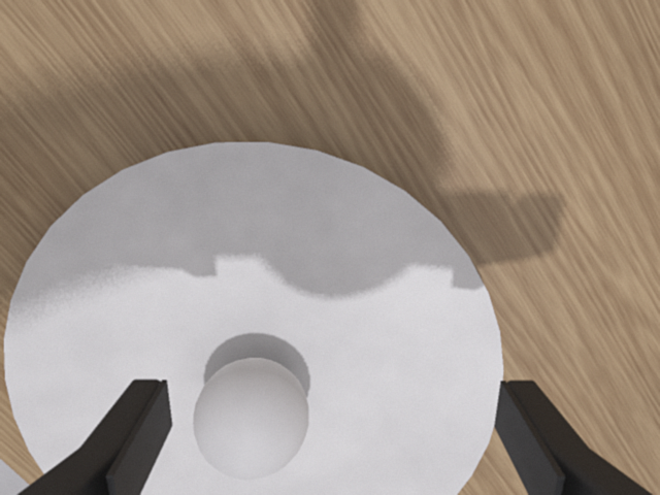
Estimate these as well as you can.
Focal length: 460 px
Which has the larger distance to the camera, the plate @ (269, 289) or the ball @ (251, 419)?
The plate.
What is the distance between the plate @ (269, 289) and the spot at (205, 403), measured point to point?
6.3 centimeters.
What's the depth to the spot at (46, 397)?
24.6 centimeters.
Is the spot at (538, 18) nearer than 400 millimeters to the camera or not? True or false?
True.
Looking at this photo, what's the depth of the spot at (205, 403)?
21.3 centimeters.
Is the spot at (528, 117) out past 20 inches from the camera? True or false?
False.
